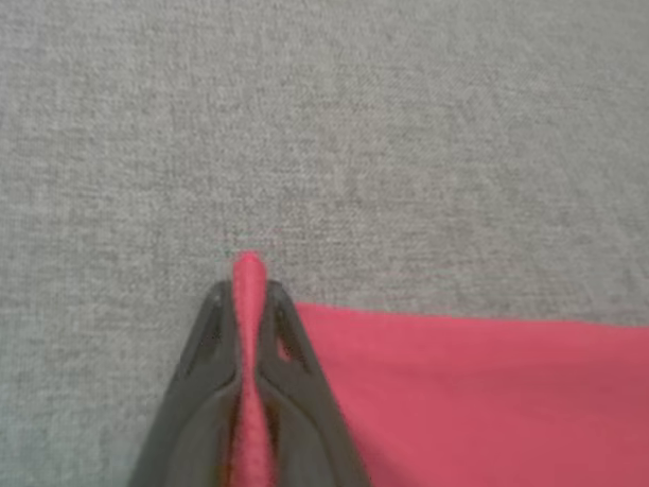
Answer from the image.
Who is nearer to the camera, the surface at (276, 58) or the surface at (541, 427)?
surface at (541, 427)
camera to the surface at (319, 194) distance pls
Give it in centimetres. Leave out the unit.
11.3
How far away does the surface at (549, 44) sit from the point where this was shot? Give it in centimetres. Leave out the unit.
17.4
What's the depth to the surface at (9, 149)? Give it in centimetres. Leave out the unit.
9.3
How do the surface at (353, 327) and the surface at (567, 184) compare, which is closer to the camera?
surface at (353, 327)
Judging from the image, how far is the surface at (549, 44) from the surface at (9, 149)? Give it in centimetres. Leave out the unit.
16.0
